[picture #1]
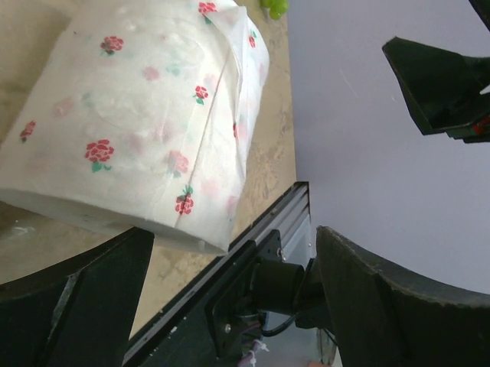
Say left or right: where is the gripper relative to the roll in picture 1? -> Right.
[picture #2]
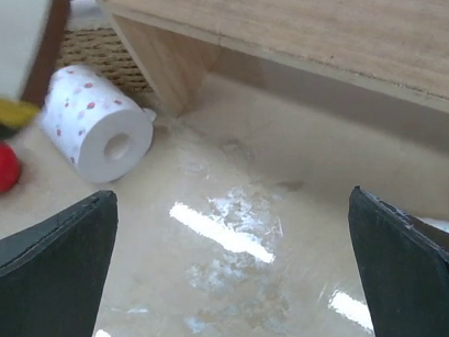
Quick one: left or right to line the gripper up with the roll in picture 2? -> Left.
